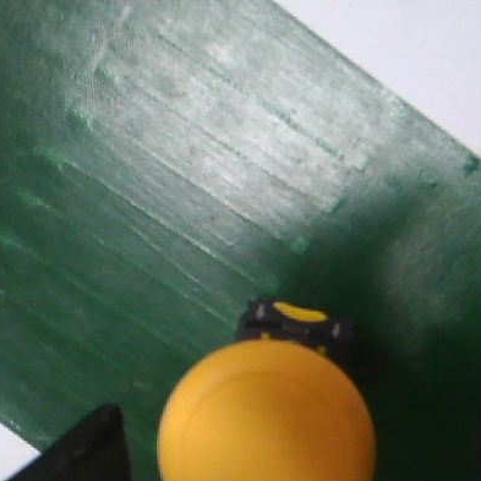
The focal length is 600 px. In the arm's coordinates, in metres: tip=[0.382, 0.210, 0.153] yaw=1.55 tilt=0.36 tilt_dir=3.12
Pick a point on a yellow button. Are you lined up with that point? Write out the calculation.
Yellow button: pixel (268, 443)
Going straight down, the gripper lands at: (311, 444)
Gap right in the picture ≈ -0.007 m
Gap up in the picture ≈ 0.004 m
Picture right, in the arm's axes = (cos(yaw), sin(yaw)) = (cos(1.55), sin(1.55)) = (0.021, 1.000)
Picture up, in the arm's axes = (-sin(yaw), cos(yaw)) = (-1.000, 0.021)
Move = gap right * picture right + gap up * picture up = -0.007 * (0.021, 1.000) + 0.004 * (-1.000, 0.021) = (-0.004, -0.007) m
New position = tip + move = (0.382, 0.210) + (-0.004, -0.007) = (0.378, 0.203) m
Distance to move = sqrt((-0.004)^2 + (-0.007)^2) = 0.008 m
Lined up (within 0.02 m)? 0.008 < 0.02, so yes
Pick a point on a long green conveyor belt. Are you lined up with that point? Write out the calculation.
Long green conveyor belt: pixel (132, 168)
Going straight down, the gripper lands at: (311, 444)
Gap right in the picture ≈ -0.050 m
Gap up in the picture ≈ 0.066 m
Picture right, in the arm's axes = (cos(yaw), sin(yaw)) = (cos(1.55), sin(1.55)) = (0.021, 1.000)
Picture up, in the arm's axes = (-sin(yaw), cos(yaw)) = (-1.000, 0.021)
Move = gap right * picture right + gap up * picture up = -0.050 * (0.021, 1.000) + 0.066 * (-1.000, 0.021) = (-0.067, -0.049) m
New position = tip + move = (0.382, 0.210) + (-0.067, -0.049) = (0.315, 0.161) m
Distance to move = sqrt((-0.067)^2 + (-0.049)^2) = 0.083 m
Lined up (within 0.02 m)? 0.083 >= 0.02, so no
